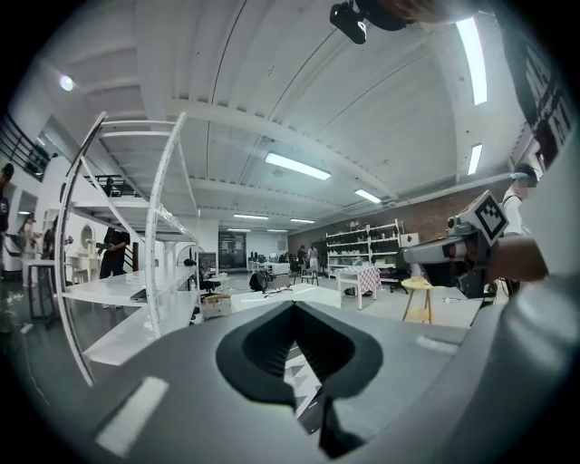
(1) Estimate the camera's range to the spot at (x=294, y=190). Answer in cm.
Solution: about 373.0 cm
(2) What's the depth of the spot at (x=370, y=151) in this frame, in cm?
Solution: about 207.2 cm
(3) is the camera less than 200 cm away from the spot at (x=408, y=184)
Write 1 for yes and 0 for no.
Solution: 0
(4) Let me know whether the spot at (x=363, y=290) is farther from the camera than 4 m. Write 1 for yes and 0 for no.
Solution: 0
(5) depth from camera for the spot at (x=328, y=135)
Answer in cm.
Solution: about 178.4 cm
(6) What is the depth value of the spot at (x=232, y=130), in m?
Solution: about 1.591 m
